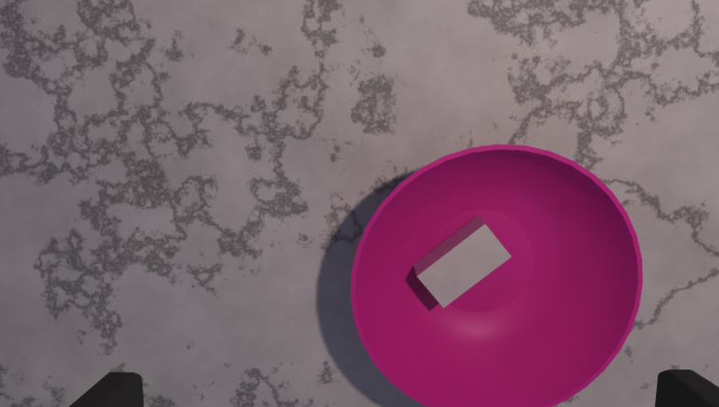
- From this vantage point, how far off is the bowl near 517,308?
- About 17.6 inches.
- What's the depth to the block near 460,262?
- It's roughly 16.2 inches from the lens.
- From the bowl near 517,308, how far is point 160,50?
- ~11.9 inches
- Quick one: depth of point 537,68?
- It's 16.3 inches away.
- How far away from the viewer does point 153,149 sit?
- It's roughly 16.7 inches from the lens.
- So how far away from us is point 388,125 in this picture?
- The depth is 16.6 inches.
